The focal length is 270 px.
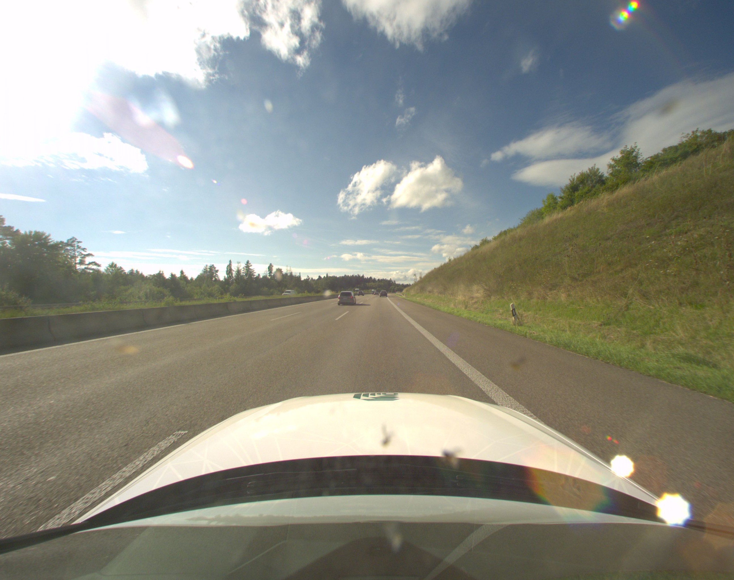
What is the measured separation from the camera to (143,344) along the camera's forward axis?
27.2 feet

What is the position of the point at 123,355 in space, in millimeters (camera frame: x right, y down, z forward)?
(-5968, 1598, 6596)

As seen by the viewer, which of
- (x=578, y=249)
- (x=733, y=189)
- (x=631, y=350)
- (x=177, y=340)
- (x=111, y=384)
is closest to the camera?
(x=111, y=384)

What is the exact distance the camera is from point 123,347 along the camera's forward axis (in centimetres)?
786

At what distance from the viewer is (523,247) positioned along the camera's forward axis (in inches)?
1072

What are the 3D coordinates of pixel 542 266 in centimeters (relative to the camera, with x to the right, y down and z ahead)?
(1140, -144, 1834)

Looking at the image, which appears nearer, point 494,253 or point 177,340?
point 177,340

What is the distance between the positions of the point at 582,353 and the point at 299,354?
656 centimetres

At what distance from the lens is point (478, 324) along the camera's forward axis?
11.7 meters

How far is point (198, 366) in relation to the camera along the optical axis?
5735mm

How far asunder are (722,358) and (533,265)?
1535cm

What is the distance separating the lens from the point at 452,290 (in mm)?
31054

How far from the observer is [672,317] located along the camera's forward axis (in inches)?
304

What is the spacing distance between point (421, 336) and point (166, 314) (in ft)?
42.6

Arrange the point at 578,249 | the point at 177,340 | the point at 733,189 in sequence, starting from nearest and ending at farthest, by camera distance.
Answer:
the point at 177,340
the point at 733,189
the point at 578,249

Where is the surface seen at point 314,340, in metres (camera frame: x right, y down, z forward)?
(-1.79, 1.61, 8.59)

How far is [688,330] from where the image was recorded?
6.95 meters

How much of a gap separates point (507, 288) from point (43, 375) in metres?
21.0

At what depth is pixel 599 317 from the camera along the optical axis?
32.0 feet

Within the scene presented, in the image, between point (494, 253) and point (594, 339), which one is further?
point (494, 253)

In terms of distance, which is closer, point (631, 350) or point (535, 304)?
point (631, 350)

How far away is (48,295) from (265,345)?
6400cm

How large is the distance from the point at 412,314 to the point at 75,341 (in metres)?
14.9
